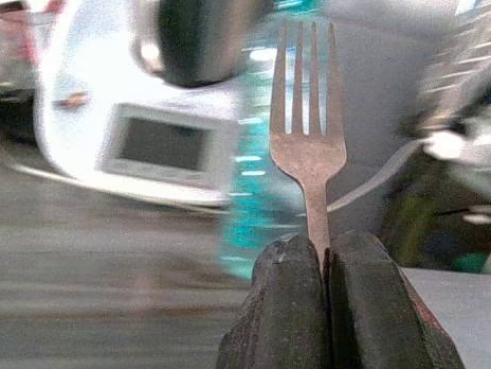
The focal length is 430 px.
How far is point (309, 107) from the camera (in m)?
0.136
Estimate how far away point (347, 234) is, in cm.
9.3
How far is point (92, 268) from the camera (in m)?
0.339
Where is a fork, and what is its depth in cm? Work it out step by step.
Location: (309, 157)
Endpoints: (271, 149), (344, 143)
Apparent size = √((344 − 271)² + (149 − 143)²) = 73 px
Real size ≈ 2.2 cm
Depth = focal length × real size ÷ apparent size = 430 × 2.2 ÷ 73 = 13.0 cm
